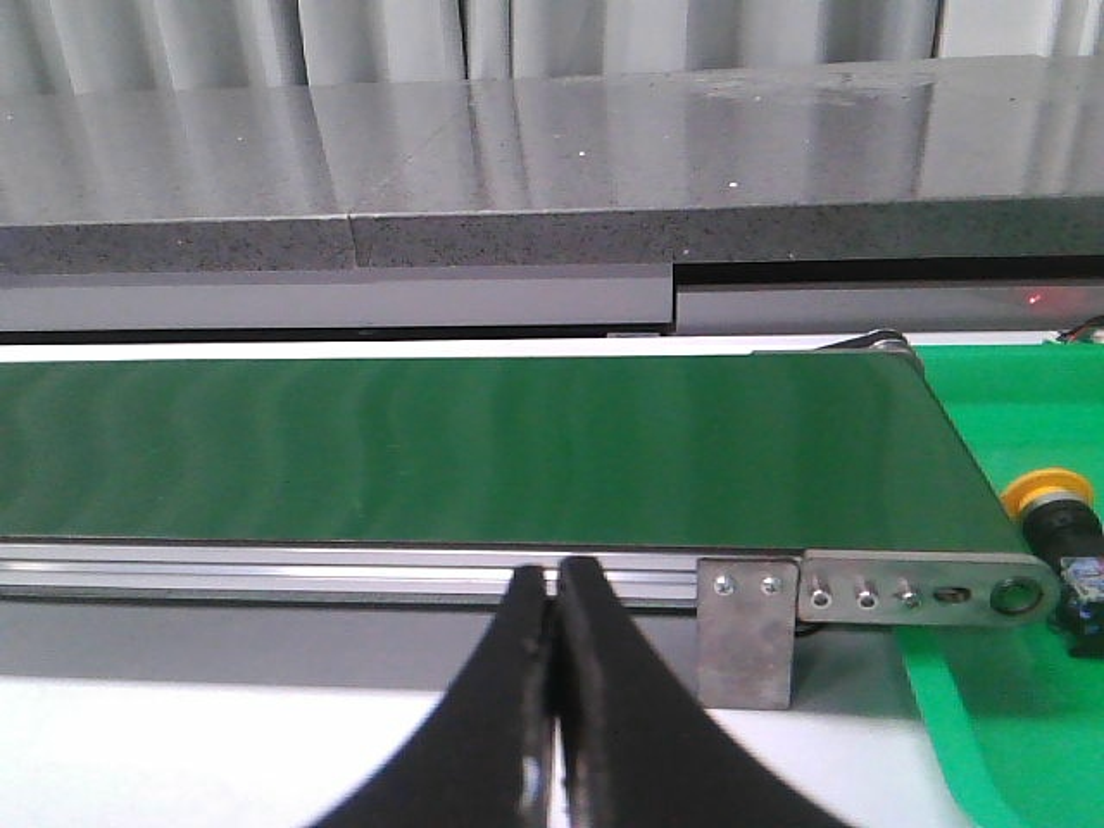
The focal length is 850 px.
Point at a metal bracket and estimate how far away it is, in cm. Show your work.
Location: (744, 632)
Edges: (697, 633), (794, 635)
Apparent span = √((794 - 697)² + (635 - 633)²) = 97 px
True span ≈ 3.3 cm
Depth = focal length × true span / apparent span = 850 × 3.3 / 97 = 28.9 cm
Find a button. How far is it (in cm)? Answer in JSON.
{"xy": [1056, 504], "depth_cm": 35.5}
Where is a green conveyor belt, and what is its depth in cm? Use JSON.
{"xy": [464, 447], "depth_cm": 35.5}
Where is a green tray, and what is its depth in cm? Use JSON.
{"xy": [1016, 692], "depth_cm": 31.1}
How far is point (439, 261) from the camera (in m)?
0.58
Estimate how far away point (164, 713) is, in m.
0.33
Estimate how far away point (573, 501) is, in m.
0.32
